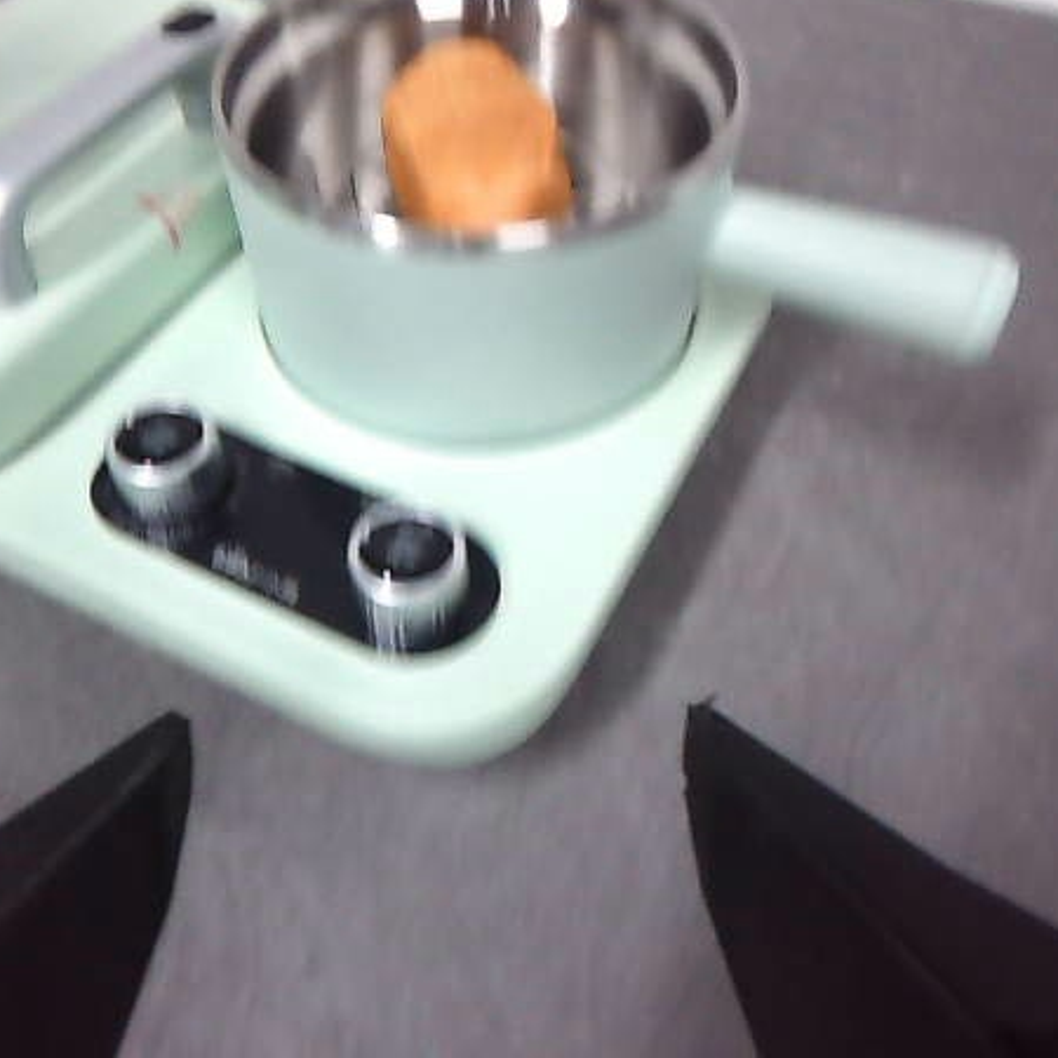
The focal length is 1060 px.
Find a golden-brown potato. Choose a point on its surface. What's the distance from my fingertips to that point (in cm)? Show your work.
Where the fingertips would meet: at (441, 745), depth: about 12.3 cm
Golden-brown potato: at (471, 137), depth: about 30.4 cm
Ahead = object depth - fingertip depth = 30.4 - 12.3 = 18.1 cm
Right of the fingertips: about 1.0 cm
Down from the fingertips: about -13.1 cm
Straight-line distance = sqrt(ahead^2 + right^2 + down^2) = sqrt(18.1^2 + 1.0^2 + (-13.1)^2) = 22.4 cm
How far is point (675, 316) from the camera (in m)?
0.328
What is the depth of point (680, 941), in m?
0.294
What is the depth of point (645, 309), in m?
0.308
